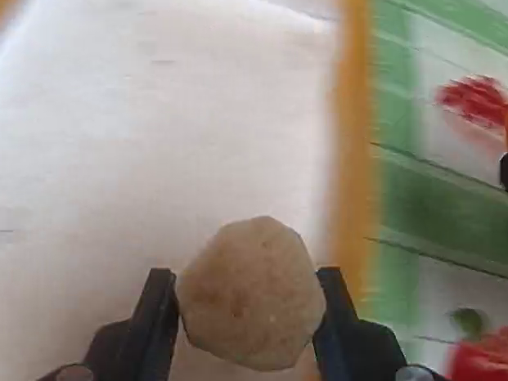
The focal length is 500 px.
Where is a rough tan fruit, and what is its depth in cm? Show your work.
Location: (250, 296)
Endpoints: (214, 355), (293, 231)
Size in pixels = sqrt((293 - 214)^2 + (355 - 231)^2) = 147 px
Actual size: about 3.2 cm
Distance from the camera = focal length * actual size / size in pixels = 500 * 3.2 / 147 = 10.9 cm
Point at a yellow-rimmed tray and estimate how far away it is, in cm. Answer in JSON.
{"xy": [159, 78], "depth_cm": 25.2}
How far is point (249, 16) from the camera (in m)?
0.295
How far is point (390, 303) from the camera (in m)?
0.219
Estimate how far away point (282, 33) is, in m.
0.295
